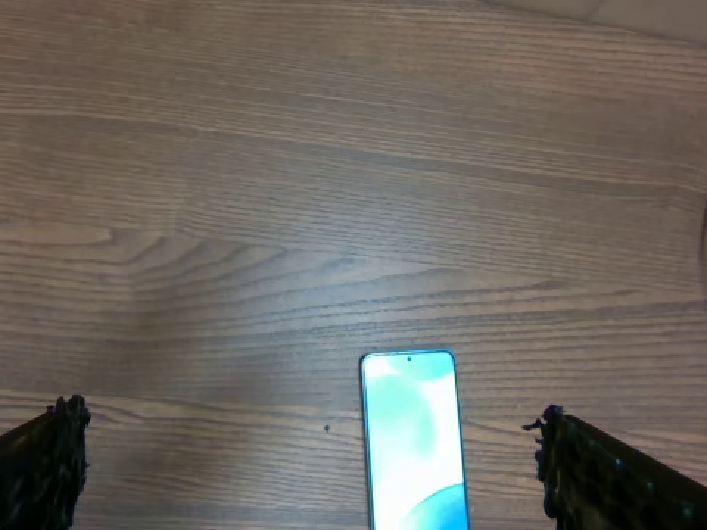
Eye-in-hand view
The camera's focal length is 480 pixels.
Let me know the depth of the spot at x=385, y=454. I need it in centimeters.
36 centimetres.
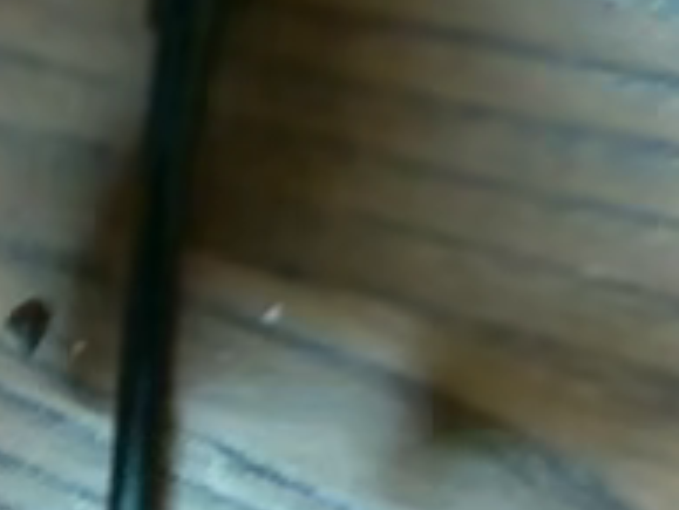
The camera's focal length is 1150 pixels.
Let me know the depth of the spot at x=561, y=476. I need it in centimeters.
11 centimetres.
